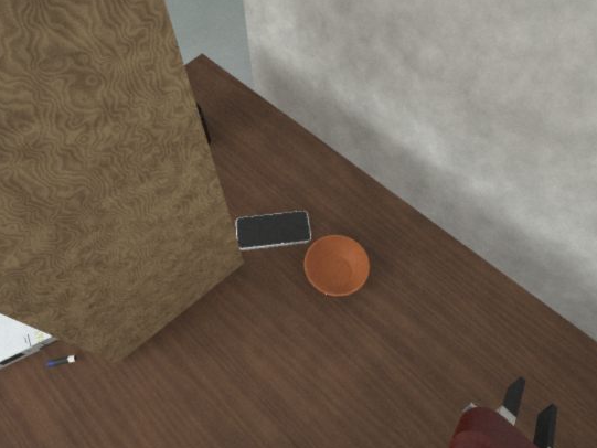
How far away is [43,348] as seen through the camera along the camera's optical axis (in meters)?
0.720

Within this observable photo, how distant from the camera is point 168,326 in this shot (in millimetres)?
739

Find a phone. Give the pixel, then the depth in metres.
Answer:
[273,230], 0.815 metres

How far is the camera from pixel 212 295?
76.4cm

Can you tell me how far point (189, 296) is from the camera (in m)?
0.724

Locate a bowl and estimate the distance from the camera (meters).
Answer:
[337,265], 0.786 meters

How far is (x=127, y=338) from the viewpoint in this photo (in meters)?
0.670

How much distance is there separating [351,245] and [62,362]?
0.531m

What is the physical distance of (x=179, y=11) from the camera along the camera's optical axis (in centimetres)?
250.7

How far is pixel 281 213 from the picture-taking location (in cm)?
83.1

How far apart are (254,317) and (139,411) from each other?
233 mm

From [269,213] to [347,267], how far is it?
187 mm

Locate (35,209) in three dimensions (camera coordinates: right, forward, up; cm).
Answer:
(-23.1, 37.0, 1.3)

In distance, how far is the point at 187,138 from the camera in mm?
444

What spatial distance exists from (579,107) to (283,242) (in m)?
0.526

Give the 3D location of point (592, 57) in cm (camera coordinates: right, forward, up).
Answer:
(40.3, 58.6, 22.8)
